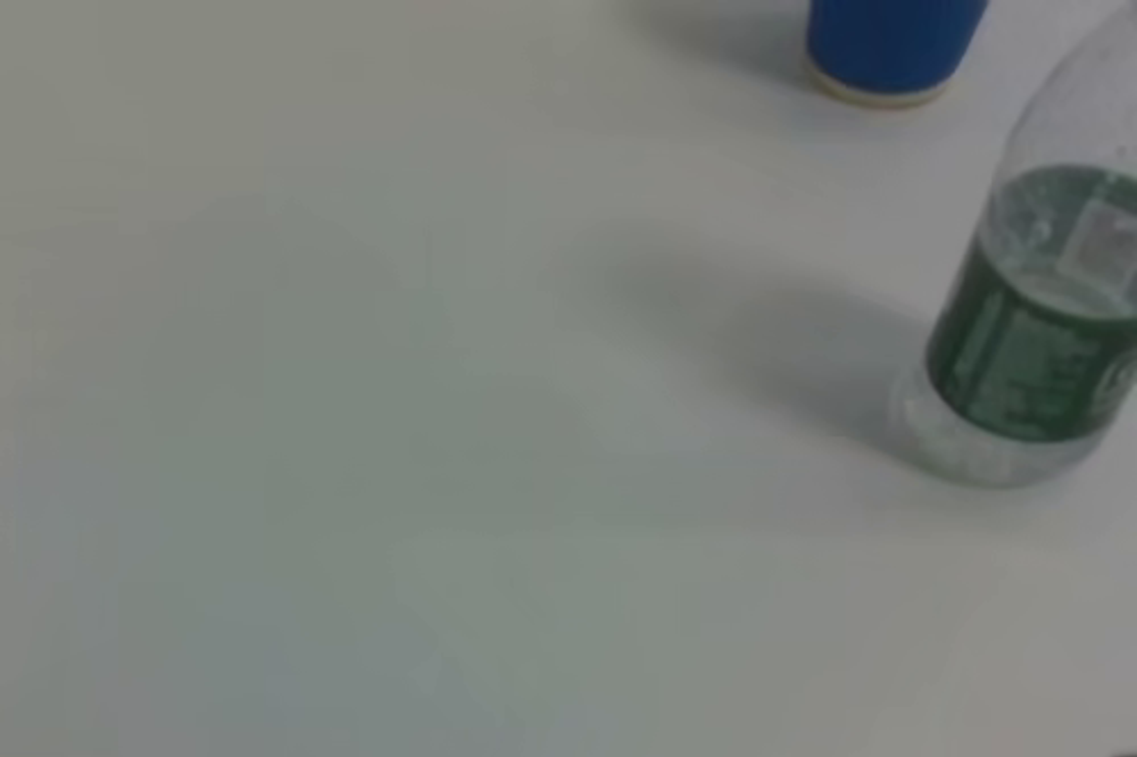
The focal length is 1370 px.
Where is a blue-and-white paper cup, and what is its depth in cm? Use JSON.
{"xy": [892, 46], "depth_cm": 49.9}
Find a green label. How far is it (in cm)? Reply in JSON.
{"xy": [1035, 319], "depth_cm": 34.5}
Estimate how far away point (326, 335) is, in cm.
45.4
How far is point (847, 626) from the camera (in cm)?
38.0
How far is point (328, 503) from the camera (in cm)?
40.8
